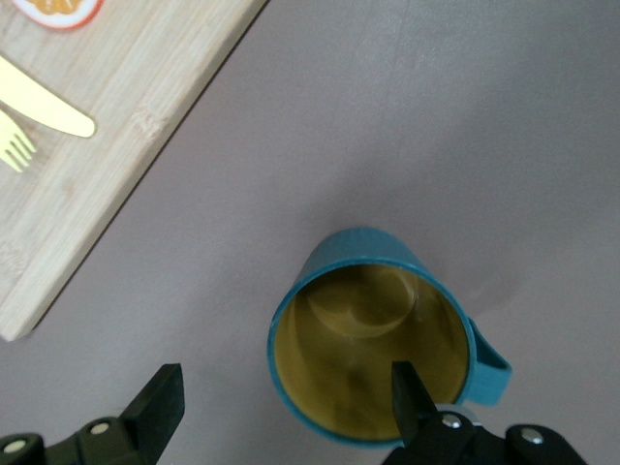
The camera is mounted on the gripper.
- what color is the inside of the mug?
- the inside of the mug is a yellowish brown.
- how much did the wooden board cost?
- can't tell from the photo
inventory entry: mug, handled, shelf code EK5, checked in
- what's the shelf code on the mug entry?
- it's EK5
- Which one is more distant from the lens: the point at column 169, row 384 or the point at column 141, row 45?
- The point at column 141, row 45.
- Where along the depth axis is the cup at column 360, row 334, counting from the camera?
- 24.0 cm.
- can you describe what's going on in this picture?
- a blue mug is on a plain grey surface, with black gripper fingers at the bottom edge and one of them overlapping the mug. in the top left there's a light wooden board with a yellow knife and fork on it, plus part of a round orange and white piece that looks like a citrus slice.
